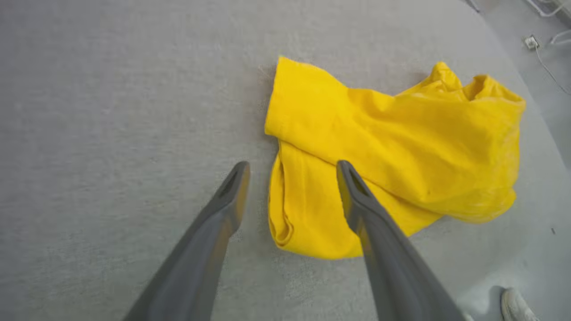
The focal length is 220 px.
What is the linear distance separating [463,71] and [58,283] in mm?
522

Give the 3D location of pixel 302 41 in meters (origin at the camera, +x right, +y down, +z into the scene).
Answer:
(0.018, -0.120, 0.236)

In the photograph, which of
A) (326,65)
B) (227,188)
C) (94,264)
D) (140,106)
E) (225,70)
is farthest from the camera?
(326,65)

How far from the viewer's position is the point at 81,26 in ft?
0.533

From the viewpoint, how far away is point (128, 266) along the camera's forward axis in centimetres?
12.9

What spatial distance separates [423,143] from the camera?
20.4 cm

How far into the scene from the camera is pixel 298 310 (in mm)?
160

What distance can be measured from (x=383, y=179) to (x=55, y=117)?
26.0cm

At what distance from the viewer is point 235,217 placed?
0.082 meters

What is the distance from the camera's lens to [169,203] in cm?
14.5

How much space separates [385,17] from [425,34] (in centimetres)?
8.3

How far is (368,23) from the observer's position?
0.296 metres

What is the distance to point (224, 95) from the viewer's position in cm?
18.2

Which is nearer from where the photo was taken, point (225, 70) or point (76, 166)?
point (76, 166)

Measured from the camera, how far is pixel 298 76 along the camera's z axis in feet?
0.638

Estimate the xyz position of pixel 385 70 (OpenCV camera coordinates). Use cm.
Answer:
(12.4, -10.0, 26.7)

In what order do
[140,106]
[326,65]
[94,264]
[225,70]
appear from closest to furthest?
[94,264], [140,106], [225,70], [326,65]

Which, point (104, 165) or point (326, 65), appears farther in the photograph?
point (326, 65)

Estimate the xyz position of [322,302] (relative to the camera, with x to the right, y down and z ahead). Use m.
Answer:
(0.029, 0.119, 0.168)

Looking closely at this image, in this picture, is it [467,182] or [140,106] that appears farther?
[467,182]

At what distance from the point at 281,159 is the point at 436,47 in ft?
1.121

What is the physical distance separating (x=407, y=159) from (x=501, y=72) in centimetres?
41.0

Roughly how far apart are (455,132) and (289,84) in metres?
0.161
